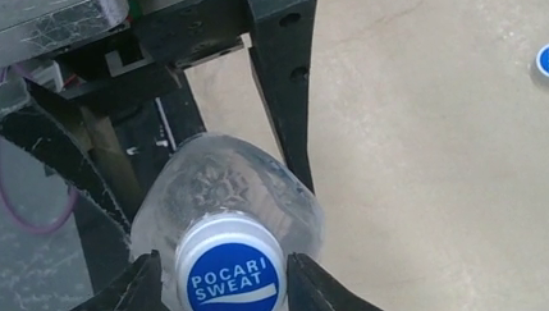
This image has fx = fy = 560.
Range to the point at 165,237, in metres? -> The depth is 0.193 m.
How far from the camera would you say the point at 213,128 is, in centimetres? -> 50.6 cm, roughly.
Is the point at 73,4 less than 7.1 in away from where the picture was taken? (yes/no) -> yes
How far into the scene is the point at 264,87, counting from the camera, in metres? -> It's roughly 0.218 m from the lens.
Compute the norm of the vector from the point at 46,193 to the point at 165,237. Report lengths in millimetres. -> Best guess: 384 mm.
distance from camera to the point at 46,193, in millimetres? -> Depth: 529 mm.
